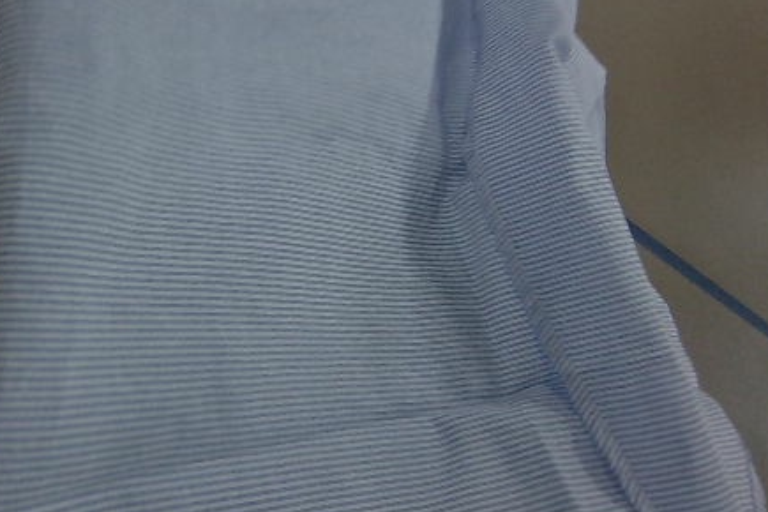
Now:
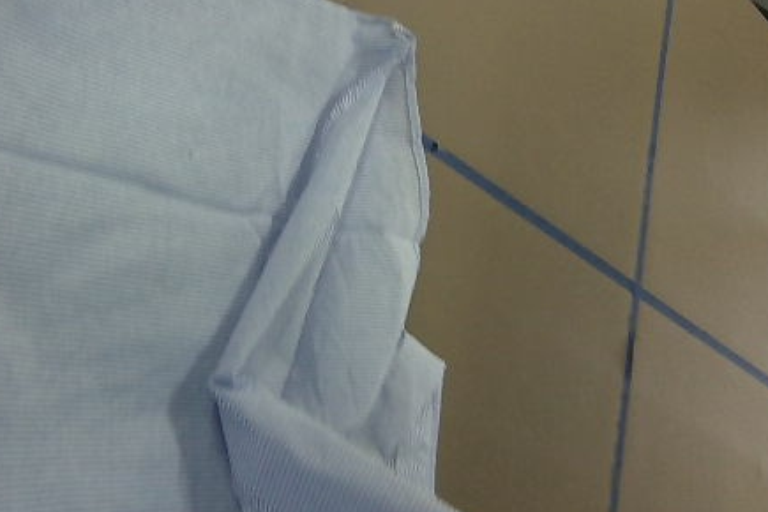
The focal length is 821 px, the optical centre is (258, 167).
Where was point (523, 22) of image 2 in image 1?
[665, 54]
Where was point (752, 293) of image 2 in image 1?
out of view
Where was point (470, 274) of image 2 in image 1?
hidden
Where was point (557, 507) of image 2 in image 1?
out of view
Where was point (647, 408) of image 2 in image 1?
out of view
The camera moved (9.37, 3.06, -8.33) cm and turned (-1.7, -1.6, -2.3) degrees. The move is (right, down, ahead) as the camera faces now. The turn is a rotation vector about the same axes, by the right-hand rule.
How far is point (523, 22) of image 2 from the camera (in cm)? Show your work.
In image 1: (665, 54)
Lens distortion: small
Without the rotation = (665, 54) rotated by (1.7, 1.6, 2.3) degrees = (701, 44)
Disparity in x = 701 - 523 = 178 px
Pixels from centre = 701 - 258 = 443 px
Depth = (focal length × move right - pixels from centre × move ahead) / disparity = (821 × 9.37 - 443 × (-8.33)) / 178 = (7692.77 - (-3690.19)) / 178 = 11382.96 / 178 = 63.9 cm
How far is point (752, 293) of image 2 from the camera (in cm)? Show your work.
In image 1: out of view, so can't triangulate
Estimated depth ≈ 82.2 cm
